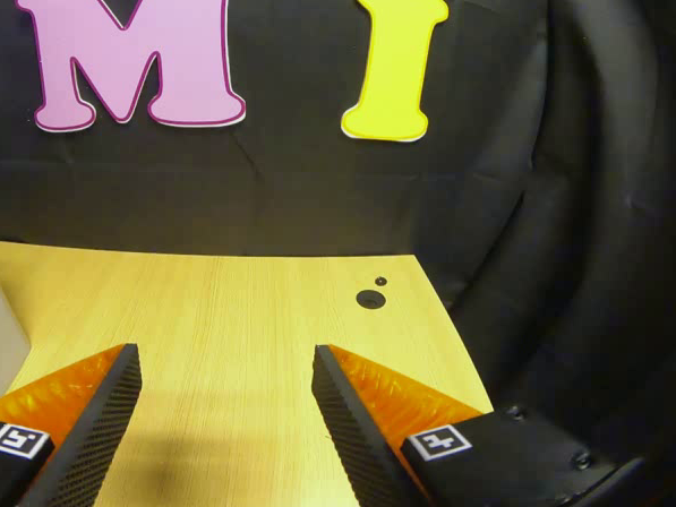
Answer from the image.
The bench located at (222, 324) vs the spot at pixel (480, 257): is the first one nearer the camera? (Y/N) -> Y
